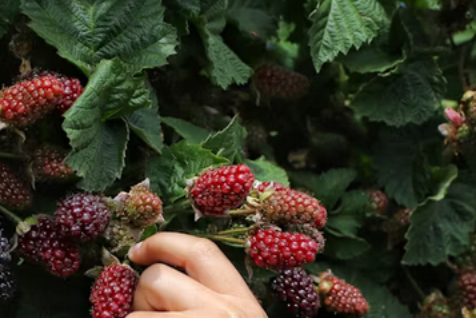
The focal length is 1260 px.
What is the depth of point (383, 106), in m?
0.702
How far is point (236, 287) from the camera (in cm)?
55.5
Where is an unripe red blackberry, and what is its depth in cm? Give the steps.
Pixel: (282, 249)
Endpoints: (248, 247), (318, 250)
Size in pixels = √((318 - 248)² + (250 - 247)²) = 70 px
Physical size ≈ 3.0 cm
Distance = focal length × physical size / size in pixels = 1260 × 3.0 / 70 = 54.0 cm
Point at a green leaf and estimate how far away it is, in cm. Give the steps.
Pixel: (102, 22)
Endpoints: (22, 7), (175, 35)
Size in pixels = √((175 - 22)² + (35 - 7)²) = 156 px
Physical size ≈ 7.4 cm
Distance = focal length × physical size / size in pixels = 1260 × 7.4 / 156 = 59.8 cm
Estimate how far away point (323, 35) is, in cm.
64.4
